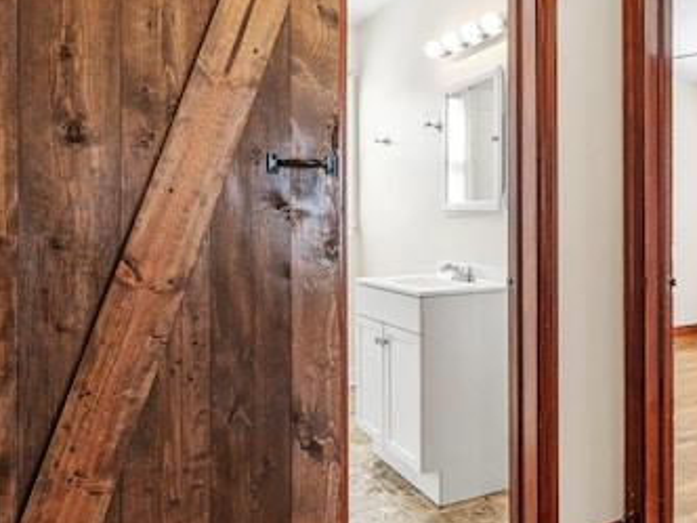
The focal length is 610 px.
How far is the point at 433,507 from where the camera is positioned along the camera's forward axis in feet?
8.28

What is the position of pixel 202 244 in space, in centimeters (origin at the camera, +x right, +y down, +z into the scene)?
(-32, -4, 138)

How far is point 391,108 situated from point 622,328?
2.37 metres

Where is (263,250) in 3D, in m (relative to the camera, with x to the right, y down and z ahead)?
(-0.19, -0.03, 1.44)

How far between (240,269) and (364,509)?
1.49 meters

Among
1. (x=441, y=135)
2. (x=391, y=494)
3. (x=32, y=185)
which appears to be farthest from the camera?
(x=441, y=135)

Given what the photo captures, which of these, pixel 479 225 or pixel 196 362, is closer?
pixel 196 362

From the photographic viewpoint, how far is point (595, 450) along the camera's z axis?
199cm

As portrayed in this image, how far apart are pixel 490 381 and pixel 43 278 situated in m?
1.90

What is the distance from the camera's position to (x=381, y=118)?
161 inches

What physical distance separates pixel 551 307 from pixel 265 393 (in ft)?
3.02

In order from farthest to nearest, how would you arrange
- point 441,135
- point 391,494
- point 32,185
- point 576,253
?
point 441,135
point 391,494
point 576,253
point 32,185

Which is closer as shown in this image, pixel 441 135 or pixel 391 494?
pixel 391 494

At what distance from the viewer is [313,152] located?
1.47m

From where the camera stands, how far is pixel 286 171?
4.75 feet

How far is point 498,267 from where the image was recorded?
2831 mm

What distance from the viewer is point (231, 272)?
4.66 ft

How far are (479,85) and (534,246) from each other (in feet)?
4.68

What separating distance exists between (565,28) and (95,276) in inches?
60.3

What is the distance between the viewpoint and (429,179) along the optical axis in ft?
11.2

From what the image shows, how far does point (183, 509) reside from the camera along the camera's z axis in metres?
1.41

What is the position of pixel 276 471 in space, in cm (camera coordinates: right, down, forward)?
(-16, 49, 149)
